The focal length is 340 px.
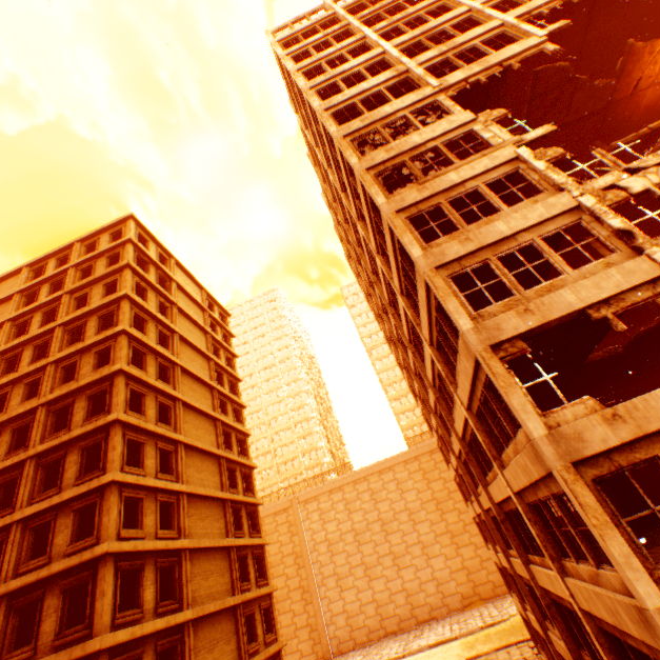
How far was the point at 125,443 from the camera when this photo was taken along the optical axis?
17.5m

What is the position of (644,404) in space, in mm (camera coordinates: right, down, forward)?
(6606, 1569, 7114)

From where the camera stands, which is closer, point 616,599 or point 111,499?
point 616,599

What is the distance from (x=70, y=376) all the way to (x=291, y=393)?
50.1m

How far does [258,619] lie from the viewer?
72.8 ft

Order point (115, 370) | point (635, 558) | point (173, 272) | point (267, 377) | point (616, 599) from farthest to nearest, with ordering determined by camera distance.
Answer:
point (267, 377) > point (173, 272) > point (115, 370) > point (616, 599) > point (635, 558)

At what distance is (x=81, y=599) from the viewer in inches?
727

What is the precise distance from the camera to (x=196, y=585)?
18245mm

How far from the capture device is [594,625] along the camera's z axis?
9118mm

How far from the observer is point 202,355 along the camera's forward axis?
29.9 metres

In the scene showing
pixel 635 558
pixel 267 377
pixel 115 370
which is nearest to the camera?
pixel 635 558

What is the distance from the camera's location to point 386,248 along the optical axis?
15.6 m

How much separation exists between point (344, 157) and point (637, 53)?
15714 mm

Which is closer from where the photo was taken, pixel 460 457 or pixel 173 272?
pixel 460 457

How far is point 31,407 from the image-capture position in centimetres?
1939

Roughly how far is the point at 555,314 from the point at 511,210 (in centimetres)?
407

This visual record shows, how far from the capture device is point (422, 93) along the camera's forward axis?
15.3 metres

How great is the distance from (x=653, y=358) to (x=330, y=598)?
46.0 m

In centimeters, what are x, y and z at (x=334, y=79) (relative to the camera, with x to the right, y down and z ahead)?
(23, -1399, 1871)

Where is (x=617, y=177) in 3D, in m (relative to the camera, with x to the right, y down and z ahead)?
(8.76, -4.65, 10.28)

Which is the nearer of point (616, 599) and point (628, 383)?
point (616, 599)

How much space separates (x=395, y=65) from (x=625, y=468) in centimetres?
1995

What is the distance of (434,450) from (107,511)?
1709 inches
